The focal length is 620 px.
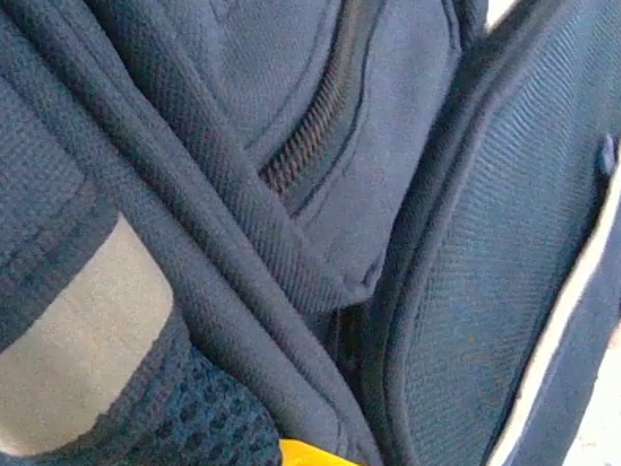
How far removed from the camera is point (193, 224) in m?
0.08

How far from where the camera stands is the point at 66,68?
0.227ft

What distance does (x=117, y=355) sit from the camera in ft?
0.20

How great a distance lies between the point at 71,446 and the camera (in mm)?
59

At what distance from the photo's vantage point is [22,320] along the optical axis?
5.5cm

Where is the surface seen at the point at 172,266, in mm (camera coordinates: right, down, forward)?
(-18, 4, 78)

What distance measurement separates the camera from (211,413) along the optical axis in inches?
2.64

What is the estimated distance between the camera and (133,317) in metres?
0.06

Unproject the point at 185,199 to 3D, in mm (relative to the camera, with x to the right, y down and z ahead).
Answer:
(-17, -4, 80)

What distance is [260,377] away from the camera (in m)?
0.09

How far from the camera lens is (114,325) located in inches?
2.40

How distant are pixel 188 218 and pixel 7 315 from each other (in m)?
0.03

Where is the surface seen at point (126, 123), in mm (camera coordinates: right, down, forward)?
(-23, -13, 74)

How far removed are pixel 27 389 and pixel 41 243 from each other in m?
0.01
